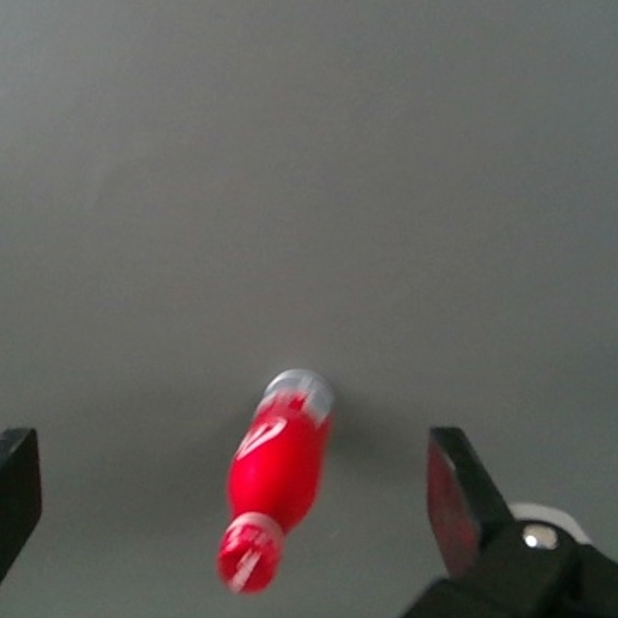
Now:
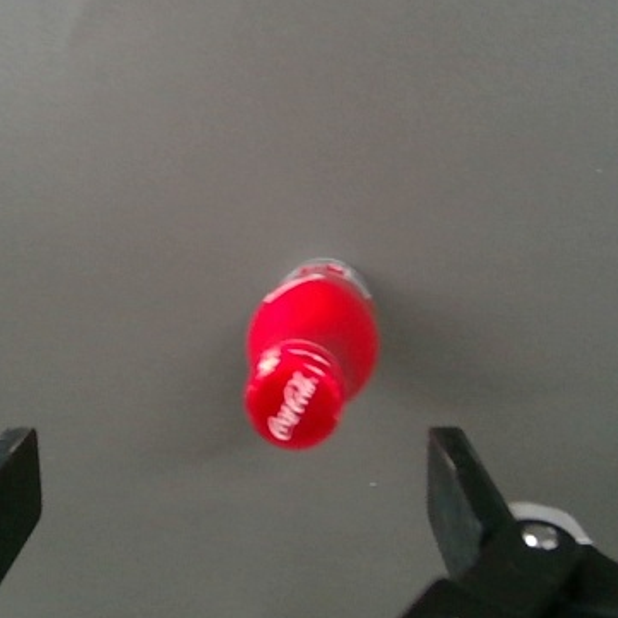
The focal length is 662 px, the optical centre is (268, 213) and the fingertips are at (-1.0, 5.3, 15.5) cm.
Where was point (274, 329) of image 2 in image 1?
[242, 492]
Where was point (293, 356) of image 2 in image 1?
[245, 540]
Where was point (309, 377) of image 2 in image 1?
[256, 551]
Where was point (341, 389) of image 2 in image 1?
[278, 549]
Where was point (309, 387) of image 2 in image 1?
[255, 559]
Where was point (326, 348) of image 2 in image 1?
[272, 517]
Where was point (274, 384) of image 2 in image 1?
[233, 557]
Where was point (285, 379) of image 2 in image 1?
[240, 555]
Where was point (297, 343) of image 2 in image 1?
[252, 518]
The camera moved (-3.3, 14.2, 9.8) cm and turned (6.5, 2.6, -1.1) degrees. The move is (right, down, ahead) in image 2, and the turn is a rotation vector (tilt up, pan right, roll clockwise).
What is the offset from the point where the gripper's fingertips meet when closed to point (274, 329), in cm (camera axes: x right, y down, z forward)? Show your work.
In image 1: (242, 492)
Lens distortion: small
Without the rotation = (242, 492) rotated by (-6.5, -2.6, 1.1) degrees = (203, 585)
Shift in y = 585 - 329 = 256 px
Pixels from centre = 585 - 213 = 372 px
Depth = (focal length * move down - pixels from centre * move ahead) / shift = (662 * 14.2 - 372 * 9.8) / 256 = (9400.4 - 3645.6) / 256 = 5754.8 / 256 = 22.5 cm
Right of the camera = (x - centre x) * depth / focal length = (274 - 268) * 22.5 / 662 = 0.2 cm
Down from the camera = (y - centre y) * depth / focal length = (329 - 213) * 22.5 / 662 = 3.9 cm
From the fingertips = (right, down, depth) - fingertips = (0.2, 3.9, 22.5) - (-1.0, 5.3, 15.5) = (1.2, -1.4, 7.0) cm
Would closing now pinch that exact spot? no
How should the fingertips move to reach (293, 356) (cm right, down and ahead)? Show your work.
In image 1: (245, 540)
Lens distortion: small
Without the rotation = (245, 540) rotated by (-6.5, -2.6, 1.1) degrees = (205, 640)
Shift in y = 640 - 356 = 284 px
Pixels from centre = 640 - 213 = 427 px
Depth = (focal length * move down - pixels from centre * move ahead) / shift = (662 * 14.2 - 427 * 9.8) / 284 = (9400.4 - 4184.6) / 284 = 5215.8 / 284 = 18.4 cm
Right of the camera = (x - centre x) * depth / focal length = (293 - 268) * 18.4 / 662 = 0.7 cm
Down from the camera = (y - centre y) * depth / focal length = (356 - 213) * 18.4 / 662 = 4.0 cm
From the fingertips = (right, down, depth) - fingertips = (0.7, 4.0, 18.4) - (-1.0, 5.3, 15.5) = (1.7, -1.3, 2.9) cm
Would closing now pinch that exact spot? no
